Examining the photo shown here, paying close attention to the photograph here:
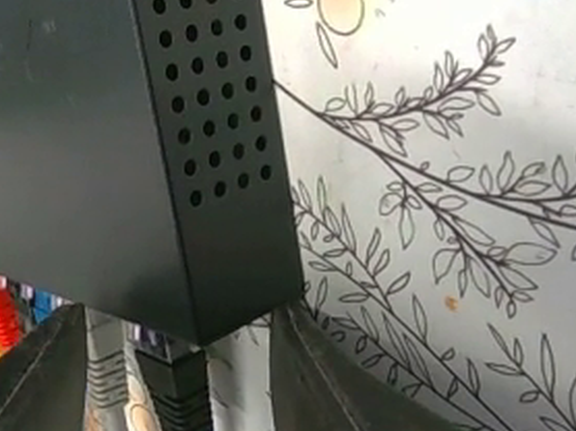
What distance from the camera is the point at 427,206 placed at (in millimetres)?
122

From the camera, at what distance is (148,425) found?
0.21 meters

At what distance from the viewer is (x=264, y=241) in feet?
0.45

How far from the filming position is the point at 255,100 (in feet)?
0.44

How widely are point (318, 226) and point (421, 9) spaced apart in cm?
4.2

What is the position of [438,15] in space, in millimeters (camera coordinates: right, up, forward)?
(20, 27, 111)

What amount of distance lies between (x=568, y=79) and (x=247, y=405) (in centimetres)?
9.9

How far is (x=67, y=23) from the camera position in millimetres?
130

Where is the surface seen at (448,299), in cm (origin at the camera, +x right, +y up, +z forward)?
(2.3, -1.2, 12.5)

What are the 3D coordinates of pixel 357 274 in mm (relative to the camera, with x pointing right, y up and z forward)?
(11, -10, 137)

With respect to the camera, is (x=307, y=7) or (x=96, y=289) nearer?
(x=307, y=7)

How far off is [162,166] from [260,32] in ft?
0.09

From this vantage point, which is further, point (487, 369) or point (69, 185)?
point (69, 185)

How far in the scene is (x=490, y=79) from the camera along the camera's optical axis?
109 mm

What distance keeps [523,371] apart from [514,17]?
1.94 inches

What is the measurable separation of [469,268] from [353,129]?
2.7 centimetres

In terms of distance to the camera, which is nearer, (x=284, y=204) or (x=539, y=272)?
(x=539, y=272)

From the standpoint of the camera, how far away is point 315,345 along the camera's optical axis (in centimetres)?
12.1

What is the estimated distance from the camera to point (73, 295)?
157 millimetres

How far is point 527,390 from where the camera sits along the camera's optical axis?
0.393 ft
